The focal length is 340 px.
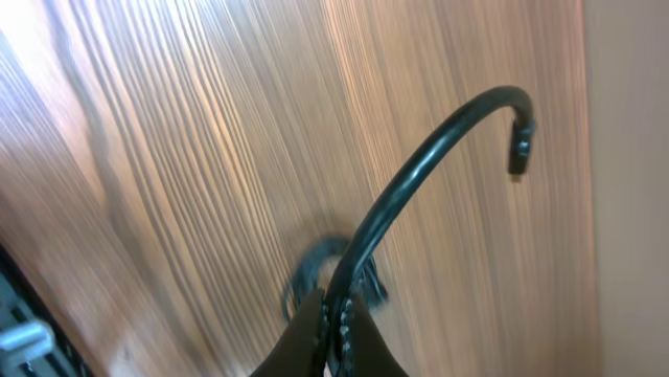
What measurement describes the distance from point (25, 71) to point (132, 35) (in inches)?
3.50

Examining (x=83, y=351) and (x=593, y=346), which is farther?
(x=593, y=346)

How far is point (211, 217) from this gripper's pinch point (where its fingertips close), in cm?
29.2

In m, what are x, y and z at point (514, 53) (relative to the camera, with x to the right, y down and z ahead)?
(0.242, -0.183, 0.454)

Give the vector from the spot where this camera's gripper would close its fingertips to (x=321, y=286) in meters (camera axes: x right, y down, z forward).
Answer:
(-0.016, 0.085, 0.323)

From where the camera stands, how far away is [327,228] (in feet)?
1.337

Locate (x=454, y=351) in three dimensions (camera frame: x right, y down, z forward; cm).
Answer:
(18.6, 25.2, 52.6)

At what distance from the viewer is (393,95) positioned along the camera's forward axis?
0.403 meters

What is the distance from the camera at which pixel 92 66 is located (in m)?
0.296

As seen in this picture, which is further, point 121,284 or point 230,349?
point 230,349

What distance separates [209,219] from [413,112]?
0.879ft

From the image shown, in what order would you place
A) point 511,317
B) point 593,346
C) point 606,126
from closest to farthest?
point 606,126 < point 511,317 < point 593,346

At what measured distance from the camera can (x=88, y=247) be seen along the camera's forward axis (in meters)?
0.323

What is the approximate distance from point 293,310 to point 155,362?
0.519 feet

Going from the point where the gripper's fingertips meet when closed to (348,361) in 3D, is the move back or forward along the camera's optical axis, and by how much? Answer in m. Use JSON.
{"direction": "back", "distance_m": 0.035}

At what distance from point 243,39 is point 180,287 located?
0.265 m

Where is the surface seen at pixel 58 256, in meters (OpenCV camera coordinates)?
(-0.261, 0.062, 0.315)

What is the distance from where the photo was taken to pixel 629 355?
2.029 feet

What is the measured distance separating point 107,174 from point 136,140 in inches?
1.62

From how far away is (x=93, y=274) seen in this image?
12.96 inches

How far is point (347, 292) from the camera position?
0.282 ft

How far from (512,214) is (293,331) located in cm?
52.2

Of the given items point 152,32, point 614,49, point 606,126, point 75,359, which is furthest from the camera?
point 606,126

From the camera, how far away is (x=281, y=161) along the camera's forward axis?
37.2 centimetres

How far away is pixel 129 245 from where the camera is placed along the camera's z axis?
0.335 m

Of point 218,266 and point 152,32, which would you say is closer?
point 152,32

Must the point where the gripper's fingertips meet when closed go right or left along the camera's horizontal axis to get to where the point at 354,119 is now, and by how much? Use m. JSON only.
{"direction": "right", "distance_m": 0.024}
